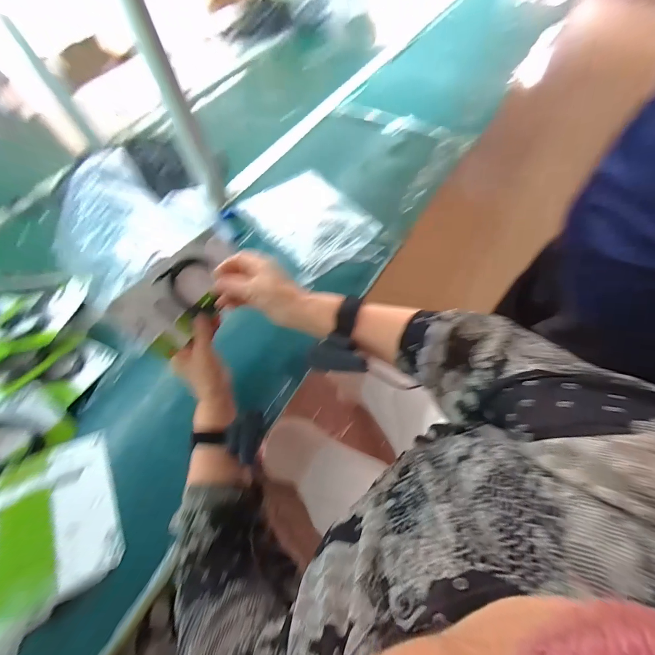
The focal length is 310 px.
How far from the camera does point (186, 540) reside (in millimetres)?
354

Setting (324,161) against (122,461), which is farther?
(324,161)

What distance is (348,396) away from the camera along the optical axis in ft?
3.898

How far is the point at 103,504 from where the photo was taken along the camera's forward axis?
42.2cm

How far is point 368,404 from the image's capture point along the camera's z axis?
71.8 cm

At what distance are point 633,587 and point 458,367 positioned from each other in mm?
204

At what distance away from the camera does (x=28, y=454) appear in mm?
427

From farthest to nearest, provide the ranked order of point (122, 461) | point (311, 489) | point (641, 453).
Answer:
point (311, 489) → point (122, 461) → point (641, 453)

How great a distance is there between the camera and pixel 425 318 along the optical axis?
339 mm

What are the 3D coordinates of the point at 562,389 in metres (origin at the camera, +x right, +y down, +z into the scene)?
(0.173, 0.045, 0.227)

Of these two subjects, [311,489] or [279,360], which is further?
[311,489]

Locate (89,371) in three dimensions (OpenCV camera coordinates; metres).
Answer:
(-0.399, 0.073, 0.518)

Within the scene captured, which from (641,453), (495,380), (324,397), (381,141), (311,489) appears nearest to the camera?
(641,453)

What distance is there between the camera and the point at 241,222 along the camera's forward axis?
67.9cm

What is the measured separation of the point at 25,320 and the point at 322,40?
1.506 meters

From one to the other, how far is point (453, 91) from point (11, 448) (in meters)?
1.473

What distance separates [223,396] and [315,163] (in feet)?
2.133

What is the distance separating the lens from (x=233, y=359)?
489 mm

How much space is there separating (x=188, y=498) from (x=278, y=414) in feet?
0.528

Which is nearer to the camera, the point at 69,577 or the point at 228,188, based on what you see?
the point at 69,577

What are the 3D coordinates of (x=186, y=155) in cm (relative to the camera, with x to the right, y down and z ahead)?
(-29.5, -35.9, 64.5)

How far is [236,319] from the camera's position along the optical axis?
0.488 metres

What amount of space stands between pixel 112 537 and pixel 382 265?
59.9cm
